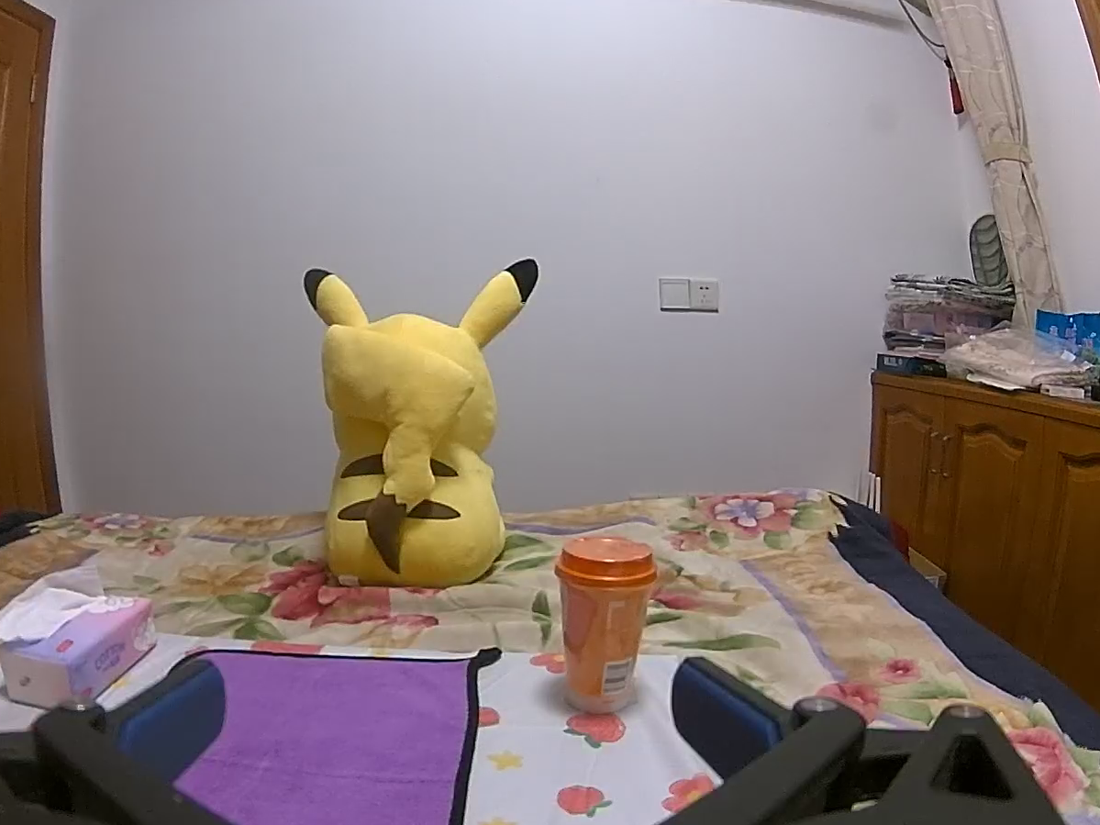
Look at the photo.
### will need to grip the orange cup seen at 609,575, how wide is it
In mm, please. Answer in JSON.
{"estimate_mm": 65}

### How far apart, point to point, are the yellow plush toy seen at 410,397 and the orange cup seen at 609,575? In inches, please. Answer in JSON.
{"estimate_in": 15.5}

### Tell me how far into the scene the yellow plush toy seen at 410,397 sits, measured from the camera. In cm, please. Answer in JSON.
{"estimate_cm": 80.6}

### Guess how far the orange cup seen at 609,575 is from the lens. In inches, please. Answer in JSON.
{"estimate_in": 19.7}

